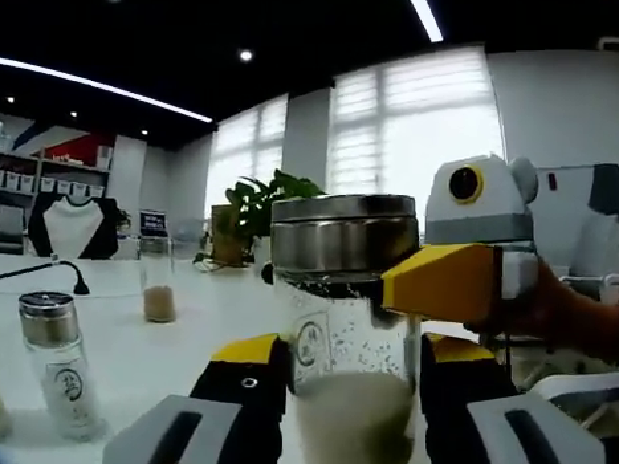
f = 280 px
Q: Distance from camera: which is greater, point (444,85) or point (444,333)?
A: Point (444,85).
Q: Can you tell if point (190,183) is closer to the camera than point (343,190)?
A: No.
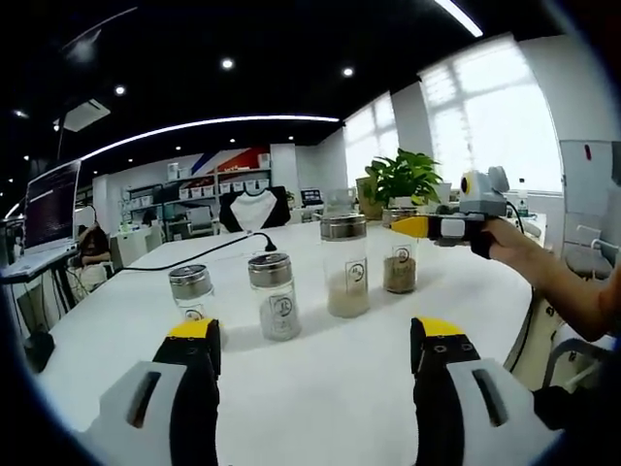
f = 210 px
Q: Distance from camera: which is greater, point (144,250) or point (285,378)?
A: Point (144,250).
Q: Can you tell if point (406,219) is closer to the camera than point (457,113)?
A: Yes.
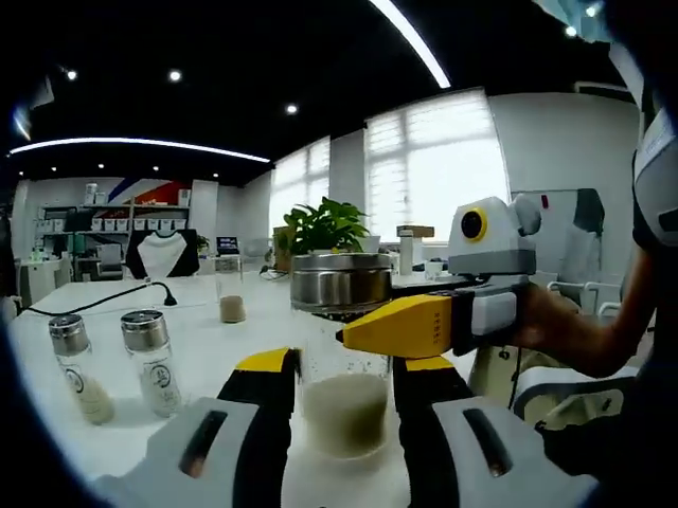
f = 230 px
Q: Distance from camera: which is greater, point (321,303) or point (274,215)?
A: Point (274,215).
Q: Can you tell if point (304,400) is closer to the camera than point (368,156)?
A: Yes.
